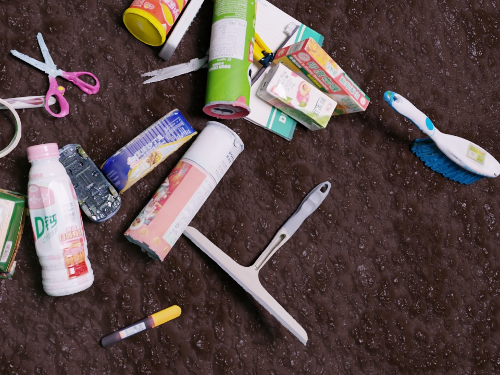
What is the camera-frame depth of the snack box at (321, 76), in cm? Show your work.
Edge pixels: (287, 45), (363, 111)
True size across the view ≈ 16.4 cm
Size in pixels = √((363 - 287)² + (111 - 45)²) = 101 px
Focal length ≈ 480 px
Distance from the camera = focal length · true size / size in pixels = 480 · 16.4 / 101 = 77.9 cm
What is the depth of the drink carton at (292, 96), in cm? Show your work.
Edge pixels: (265, 77), (330, 118)
True size across the view ≈ 12.7 cm
Size in pixels = √((330 - 265)² + (118 - 77)²) = 77 px
Distance from the camera = focal length · true size / size in pixels = 480 · 12.7 / 77 = 79.2 cm
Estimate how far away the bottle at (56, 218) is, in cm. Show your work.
Edge pixels: (41, 144), (71, 294)
True size across the view ≈ 20.3 cm
Size in pixels = √((71 - 41)² + (294 - 144)²) = 153 px
Distance from the camera = focal length · true size / size in pixels = 480 · 20.3 / 153 = 63.7 cm
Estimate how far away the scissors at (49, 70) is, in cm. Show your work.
Edge pixels: (14, 49), (59, 117)
True size across the view ≈ 11.7 cm
Size in pixels = √((59 - 14)² + (117 - 49)²) = 82 px
Distance from the camera = focal length · true size / size in pixels = 480 · 11.7 / 82 = 68.5 cm
